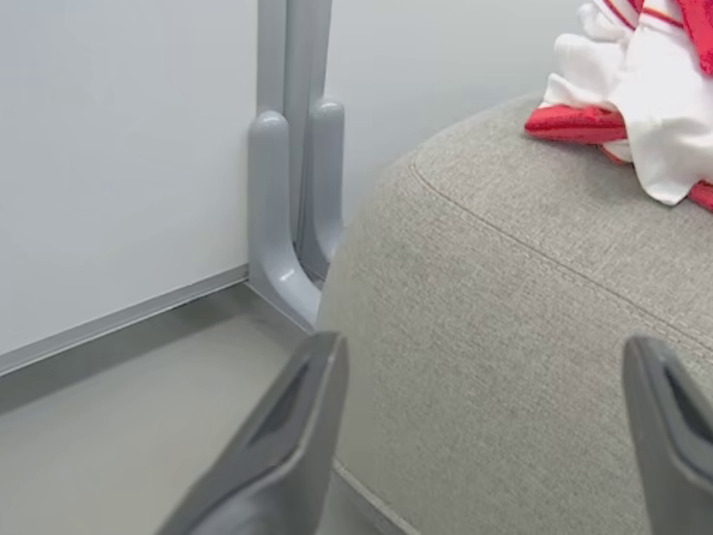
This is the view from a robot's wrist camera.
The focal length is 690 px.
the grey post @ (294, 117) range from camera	0.71 m
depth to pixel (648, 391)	0.09 m
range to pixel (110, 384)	0.70 m
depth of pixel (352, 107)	0.75 m
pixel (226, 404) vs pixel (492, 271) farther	Pixel (226, 404)
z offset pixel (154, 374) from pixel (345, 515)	0.13 m
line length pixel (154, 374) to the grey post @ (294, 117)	0.29 m
